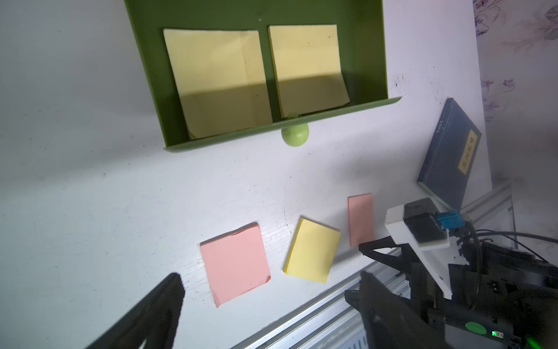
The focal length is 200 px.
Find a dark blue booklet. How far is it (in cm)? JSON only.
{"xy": [456, 138], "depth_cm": 41.2}
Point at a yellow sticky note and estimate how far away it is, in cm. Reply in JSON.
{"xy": [316, 239], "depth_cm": 29.8}
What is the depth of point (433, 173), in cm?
38.7
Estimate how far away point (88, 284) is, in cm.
20.3
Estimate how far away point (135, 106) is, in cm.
21.2
